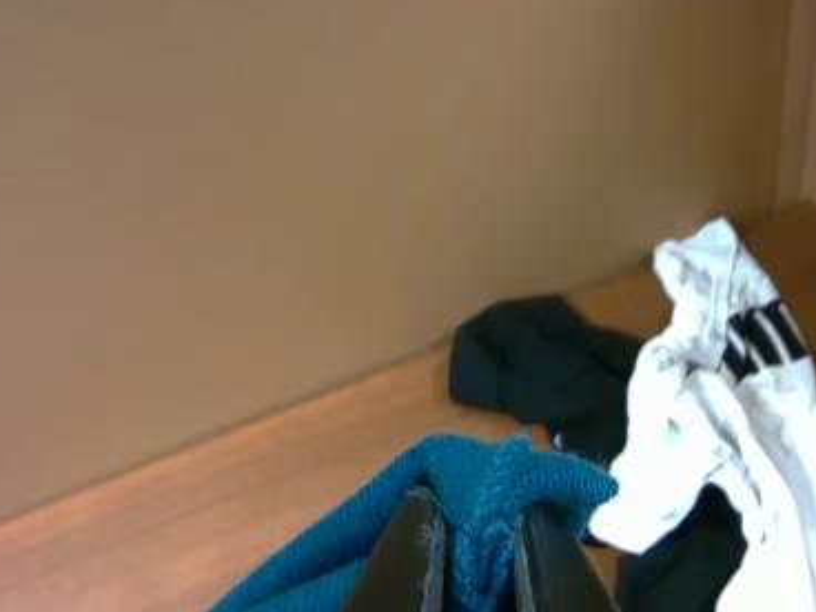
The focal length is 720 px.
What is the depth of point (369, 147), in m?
0.67
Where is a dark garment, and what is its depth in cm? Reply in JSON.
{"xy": [544, 366], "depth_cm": 74.2}
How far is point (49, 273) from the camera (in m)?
0.65
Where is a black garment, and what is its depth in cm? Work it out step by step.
Position in the image: (670, 579)
Edges: (661, 539), (715, 603)
Size in pixels = sqrt((715 - 661)^2 + (603 - 539)^2) = 84 px
Real size: about 6.5 cm
Depth = focal length * real size / size in pixels = 720 * 6.5 / 84 = 55.7 cm
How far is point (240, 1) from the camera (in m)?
0.56
